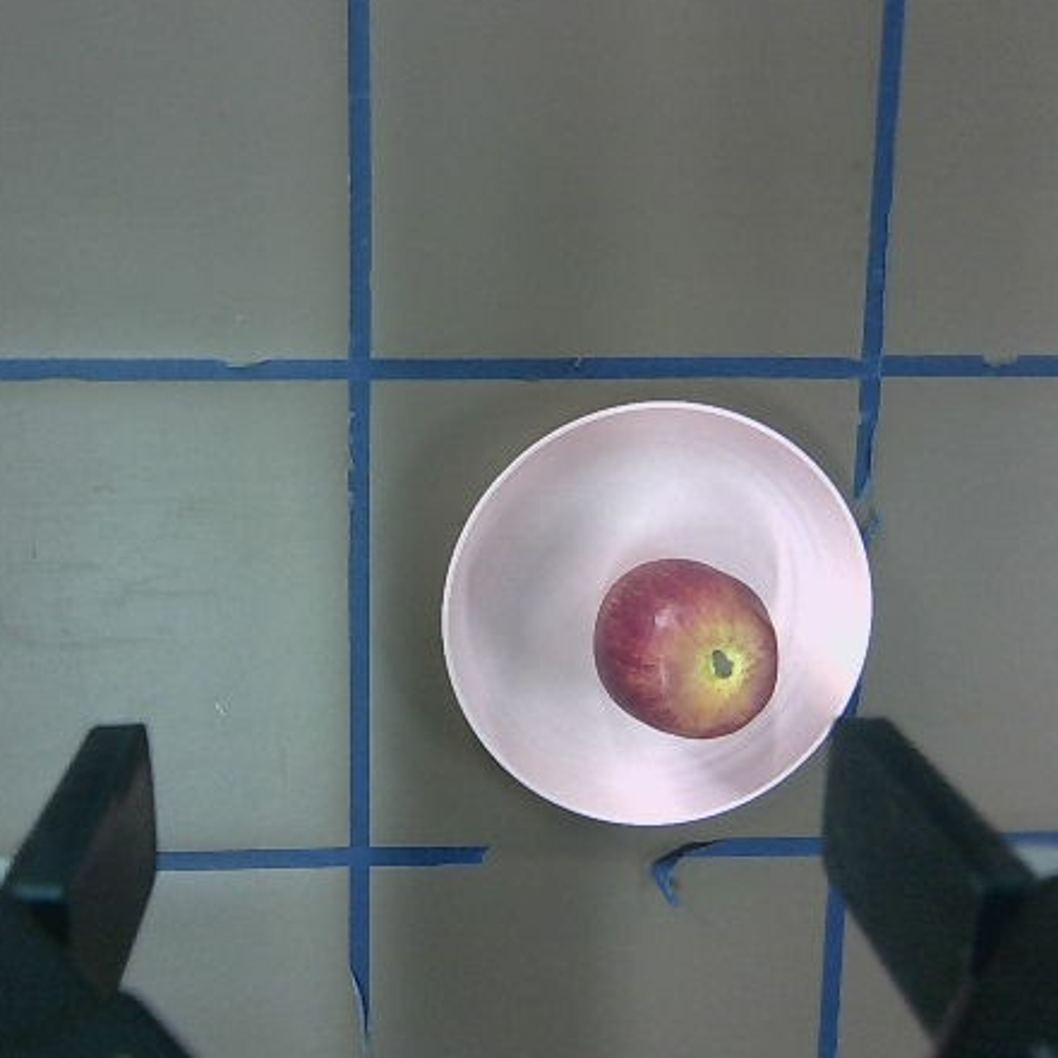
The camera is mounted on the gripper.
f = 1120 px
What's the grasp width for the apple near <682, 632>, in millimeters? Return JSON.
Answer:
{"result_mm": 76}
